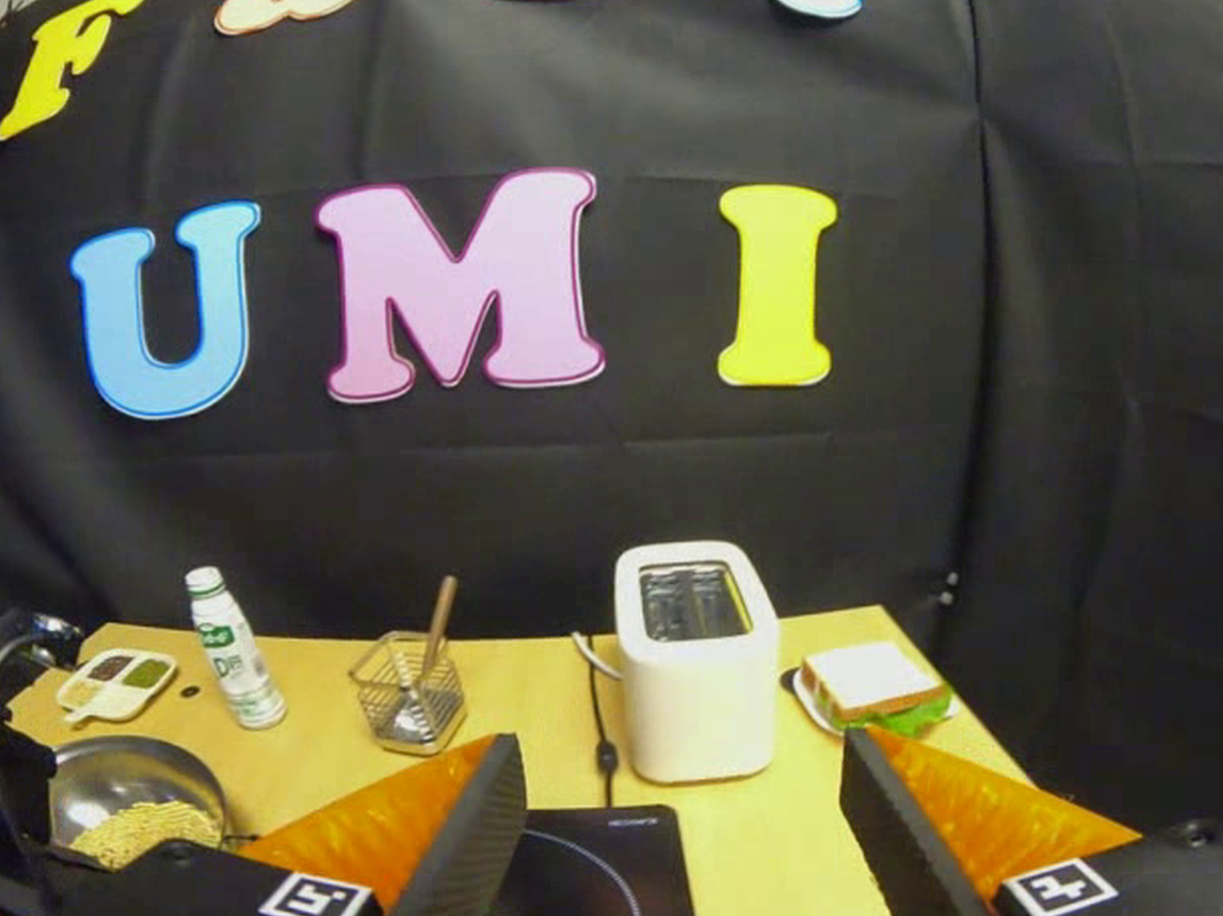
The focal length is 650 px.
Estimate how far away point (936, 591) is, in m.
1.046
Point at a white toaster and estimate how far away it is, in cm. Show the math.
Pixel: (695, 613)
Opposite edges: (626, 667), (778, 652)
Apparent size = sqrt((778 - 626)**2 + (667 - 652)**2) = 153 px
True size ~ 11.5 cm
Distance = focal length * true size / apparent size = 650 * 11.5 / 153 = 48.9 cm
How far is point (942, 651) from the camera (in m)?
1.052
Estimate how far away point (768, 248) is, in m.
0.853
